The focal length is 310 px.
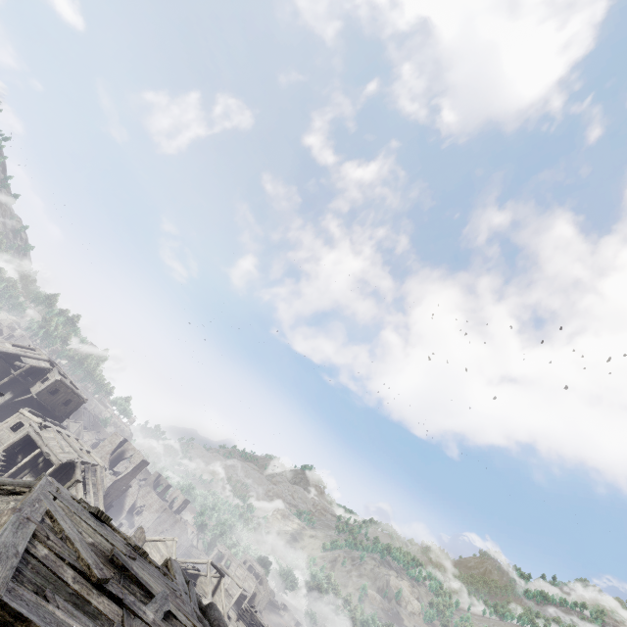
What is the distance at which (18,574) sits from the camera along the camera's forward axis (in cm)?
433

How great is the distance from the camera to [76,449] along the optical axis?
3347cm

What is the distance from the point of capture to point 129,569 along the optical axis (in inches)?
257

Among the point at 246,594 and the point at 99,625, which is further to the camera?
the point at 246,594

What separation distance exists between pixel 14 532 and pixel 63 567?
108 cm

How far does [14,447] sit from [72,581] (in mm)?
37031

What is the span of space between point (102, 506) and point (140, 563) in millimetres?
34729

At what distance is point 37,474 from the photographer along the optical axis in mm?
29656

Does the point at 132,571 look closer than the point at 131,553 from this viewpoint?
Yes

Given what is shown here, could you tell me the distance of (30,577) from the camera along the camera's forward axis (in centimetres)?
447

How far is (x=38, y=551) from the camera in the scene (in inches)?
196

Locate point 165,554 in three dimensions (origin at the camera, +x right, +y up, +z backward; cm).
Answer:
(-1477, -2393, -3119)

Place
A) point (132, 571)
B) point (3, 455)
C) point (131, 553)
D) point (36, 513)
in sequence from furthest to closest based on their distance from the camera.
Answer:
point (3, 455), point (131, 553), point (132, 571), point (36, 513)

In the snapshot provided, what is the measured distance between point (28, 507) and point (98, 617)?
223 centimetres

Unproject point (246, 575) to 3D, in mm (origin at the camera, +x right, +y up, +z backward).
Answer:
(-12569, -49085, -58719)

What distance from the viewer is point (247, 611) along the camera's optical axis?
47719 mm

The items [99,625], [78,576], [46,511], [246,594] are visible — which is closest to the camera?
[99,625]

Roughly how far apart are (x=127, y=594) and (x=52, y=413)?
1762 inches

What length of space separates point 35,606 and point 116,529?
18.7 ft

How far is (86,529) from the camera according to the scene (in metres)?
6.77

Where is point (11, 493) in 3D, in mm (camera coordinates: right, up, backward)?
(-6609, -3931, -6855)

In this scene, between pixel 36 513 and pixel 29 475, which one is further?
pixel 29 475

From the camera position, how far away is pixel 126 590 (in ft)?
20.0
